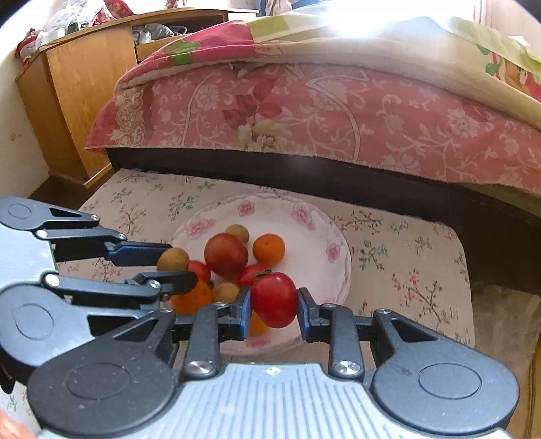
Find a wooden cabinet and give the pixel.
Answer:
(78, 95)

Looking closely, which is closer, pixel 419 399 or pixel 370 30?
pixel 419 399

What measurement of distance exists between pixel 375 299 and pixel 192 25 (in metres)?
1.376

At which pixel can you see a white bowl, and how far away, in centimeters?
(325, 236), 25.4 centimeters

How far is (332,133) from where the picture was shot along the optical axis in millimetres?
274

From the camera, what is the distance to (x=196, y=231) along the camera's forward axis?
0.272 metres

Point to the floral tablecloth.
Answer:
(406, 257)

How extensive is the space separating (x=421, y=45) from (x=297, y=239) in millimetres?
278

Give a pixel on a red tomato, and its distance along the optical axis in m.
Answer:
[275, 299], 0.130 m

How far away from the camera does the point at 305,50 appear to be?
22.8 cm

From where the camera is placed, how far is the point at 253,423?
1.56 inches

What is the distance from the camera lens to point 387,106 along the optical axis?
9.28 inches

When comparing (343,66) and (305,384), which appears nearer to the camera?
(305,384)

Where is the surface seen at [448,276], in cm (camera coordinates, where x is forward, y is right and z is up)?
(22.6, 19.3, -4.6)

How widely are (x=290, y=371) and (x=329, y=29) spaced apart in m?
0.325

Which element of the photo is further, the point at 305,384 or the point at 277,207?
the point at 277,207

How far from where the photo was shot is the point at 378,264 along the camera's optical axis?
25.0 cm

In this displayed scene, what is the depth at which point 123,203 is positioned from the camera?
0.357 m

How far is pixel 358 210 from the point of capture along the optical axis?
0.303 meters

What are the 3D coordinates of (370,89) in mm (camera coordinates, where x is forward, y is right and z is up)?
(237, 111, 165)

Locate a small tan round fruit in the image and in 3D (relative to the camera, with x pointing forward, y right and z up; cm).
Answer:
(173, 259), at (17.3, -7.2, -1.8)

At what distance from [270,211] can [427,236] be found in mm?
194
